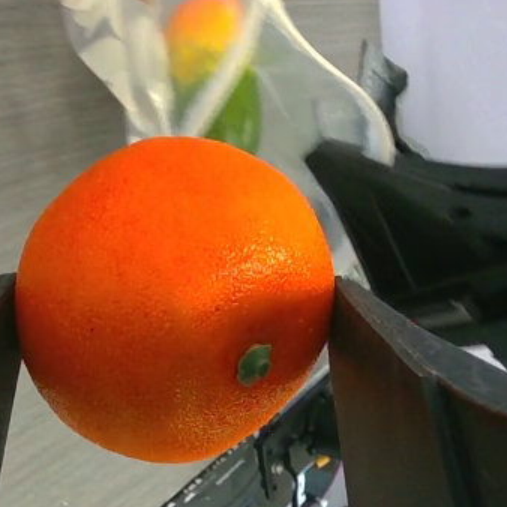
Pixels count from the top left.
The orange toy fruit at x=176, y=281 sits 114 mm from the camera.
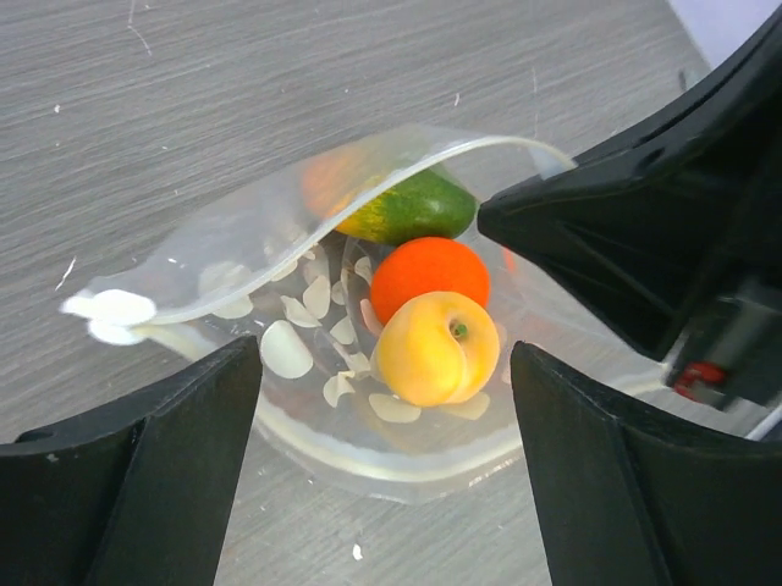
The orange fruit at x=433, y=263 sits 295 mm from the camera.
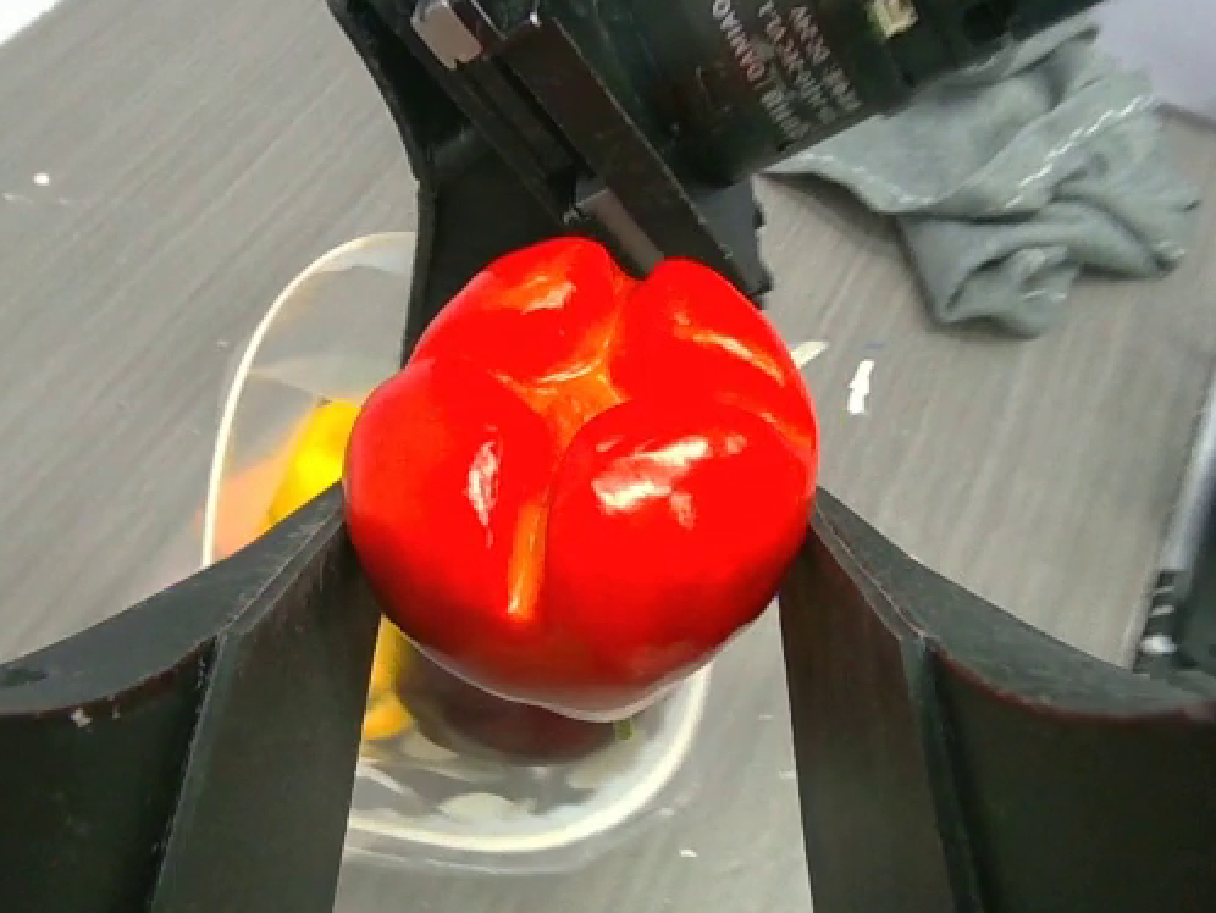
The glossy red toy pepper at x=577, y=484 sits 107 mm from the camera.
